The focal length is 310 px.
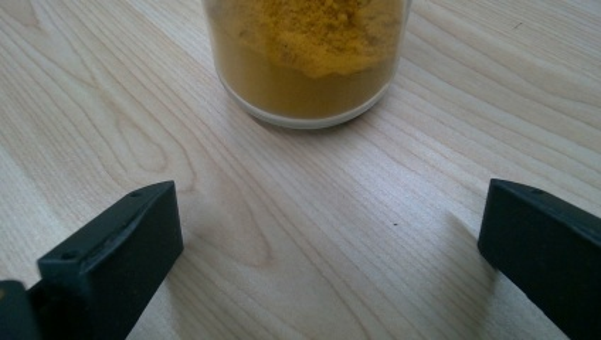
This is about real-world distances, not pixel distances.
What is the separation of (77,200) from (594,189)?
19.3 centimetres

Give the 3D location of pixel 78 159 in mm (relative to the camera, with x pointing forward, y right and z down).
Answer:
(125, -90, -4)

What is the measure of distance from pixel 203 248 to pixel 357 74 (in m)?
0.08

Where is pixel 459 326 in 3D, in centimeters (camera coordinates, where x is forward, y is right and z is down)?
(9.5, 4.9, 4.9)

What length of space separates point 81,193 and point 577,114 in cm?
20.3

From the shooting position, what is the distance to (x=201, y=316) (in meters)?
0.10

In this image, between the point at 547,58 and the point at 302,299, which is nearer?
the point at 302,299

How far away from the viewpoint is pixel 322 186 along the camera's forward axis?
4.61 inches

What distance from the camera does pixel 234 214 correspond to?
0.371ft

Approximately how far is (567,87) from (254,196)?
143 millimetres

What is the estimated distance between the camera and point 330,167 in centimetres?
12.0

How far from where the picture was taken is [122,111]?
135 millimetres

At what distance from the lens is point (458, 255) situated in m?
0.10

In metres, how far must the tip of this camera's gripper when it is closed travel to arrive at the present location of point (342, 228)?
0.02

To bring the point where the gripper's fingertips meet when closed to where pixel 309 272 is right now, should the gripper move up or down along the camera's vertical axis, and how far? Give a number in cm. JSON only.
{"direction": "down", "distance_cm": 2.8}

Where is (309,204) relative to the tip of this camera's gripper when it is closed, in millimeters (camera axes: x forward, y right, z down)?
(2, -5, 6)

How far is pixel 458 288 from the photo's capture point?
0.10 meters

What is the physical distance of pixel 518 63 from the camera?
140 millimetres

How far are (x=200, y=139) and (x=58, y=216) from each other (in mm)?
59

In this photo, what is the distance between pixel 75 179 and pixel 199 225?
0.06 m

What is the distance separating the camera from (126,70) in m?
0.14

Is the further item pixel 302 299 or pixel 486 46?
pixel 486 46

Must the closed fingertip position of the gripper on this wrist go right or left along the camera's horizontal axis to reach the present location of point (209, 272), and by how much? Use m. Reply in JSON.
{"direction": "left", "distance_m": 0.040}

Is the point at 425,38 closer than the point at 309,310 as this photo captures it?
No

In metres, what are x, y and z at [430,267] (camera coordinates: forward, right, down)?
(0.102, 0.043, 0.033)
